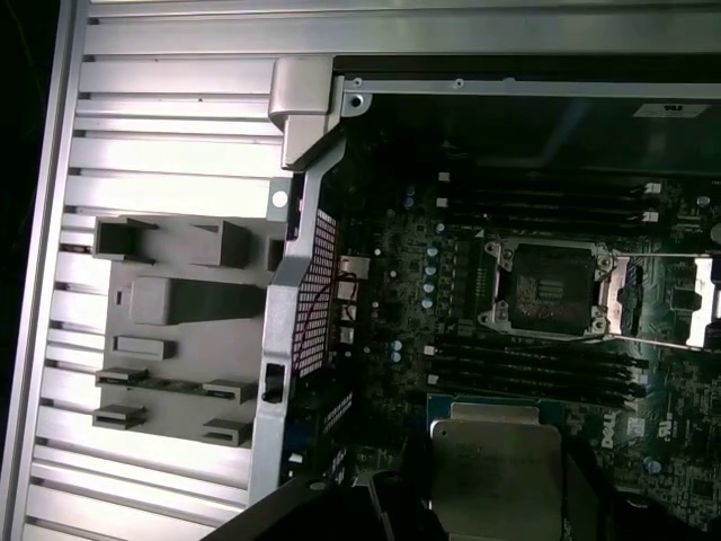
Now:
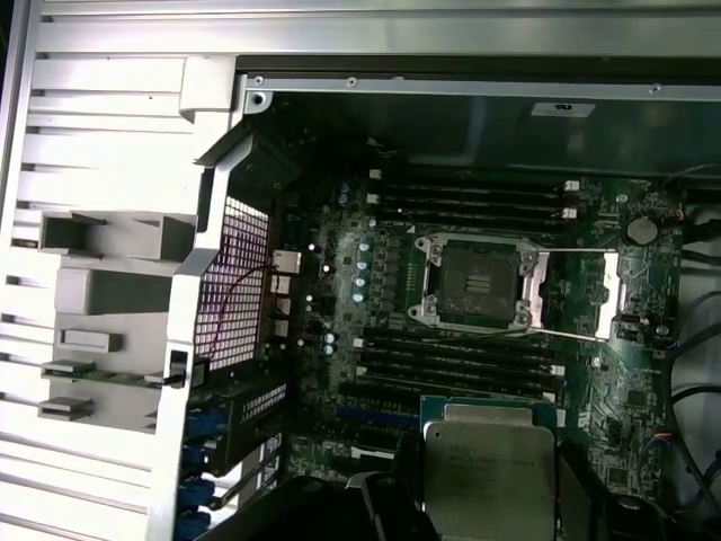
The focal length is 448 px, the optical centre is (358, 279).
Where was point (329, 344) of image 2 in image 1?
[397, 351]
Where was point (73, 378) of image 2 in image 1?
[128, 386]
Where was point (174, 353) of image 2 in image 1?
[269, 366]
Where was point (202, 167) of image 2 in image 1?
[290, 172]
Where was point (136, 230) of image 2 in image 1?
[191, 235]
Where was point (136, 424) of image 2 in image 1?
[194, 433]
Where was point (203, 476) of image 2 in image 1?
hidden
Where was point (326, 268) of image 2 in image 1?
[392, 274]
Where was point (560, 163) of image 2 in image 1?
[638, 165]
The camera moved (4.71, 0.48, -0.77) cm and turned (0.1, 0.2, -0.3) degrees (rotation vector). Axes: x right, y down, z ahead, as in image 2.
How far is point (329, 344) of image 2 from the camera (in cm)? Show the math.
Same point in image 1: (397, 351)
Lens distortion: small
Without the rotation = (397, 351) rotated by (-0.1, -0.2, 0.3) degrees = (395, 352)
Parallax in x = 395 - 329 = 66 px
Pixels from centre = 395 - 358 = 37 px
Depth = (focal length * move right - pixels from centre * move ahead) / parallax = (448 * 4.71 - 37 * (-0.77)) / 66 = (2110.08 - (-28.49)) / 66 = 2138.57 / 66 = 32.4 cm
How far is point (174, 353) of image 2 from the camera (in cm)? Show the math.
Same point in image 1: (269, 366)
Lens distortion: small
Without the rotation = (269, 366) rotated by (-0.1, -0.2, 0.3) degrees = (267, 366)
Parallax in x = 267 - 174 = 93 px
Pixels from centre = 267 - 358 = -91 px
Depth = (focal length * move right - pixels from centre * move ahead) / parallax = (448 * 4.71 - (-91) * (-0.77)) / 93 = (2110.08 - 70.07) / 93 = 2040.01 / 93 = 21.9 cm
